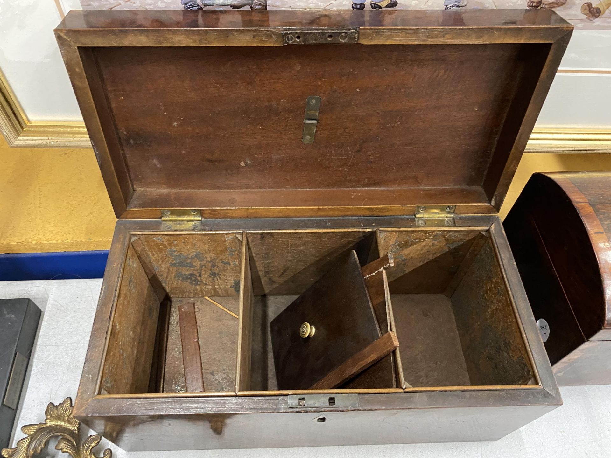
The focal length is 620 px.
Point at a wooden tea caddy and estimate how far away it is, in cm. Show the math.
Location: (305, 207)
Edge pixels: (114, 237), (506, 189)
Span in pixels = √((506 − 114)² + (237 − 189)²) = 395 px
Physical span ≈ 29.1 cm
Depth = focal length × physical span / span in pixels = 620 × 29.1 / 395 = 45.7 cm
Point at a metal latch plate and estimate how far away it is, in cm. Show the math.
Location: (320, 37)
Edge pixels: (283, 37), (358, 36)
Span in pixels = √((358 − 283)² + (37 − 36)²) = 75 px
Physical span ≈ 4.6 cm
Depth = focal length × physical span / span in pixels = 620 × 4.6 / 75 = 38.0 cm
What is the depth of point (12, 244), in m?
0.571
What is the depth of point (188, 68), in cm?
41.8
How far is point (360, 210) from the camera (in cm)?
48.9
